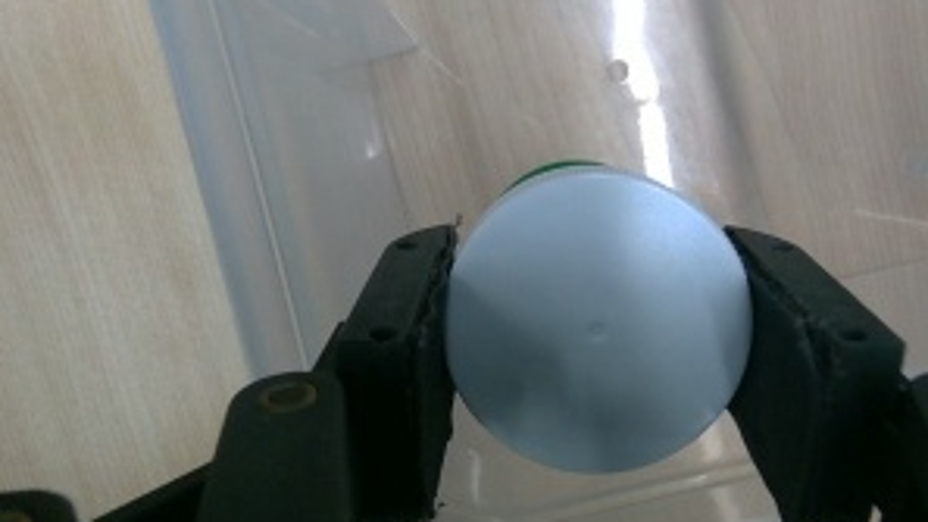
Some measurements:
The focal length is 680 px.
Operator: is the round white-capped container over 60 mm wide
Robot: No
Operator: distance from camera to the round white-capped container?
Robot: About 84 mm
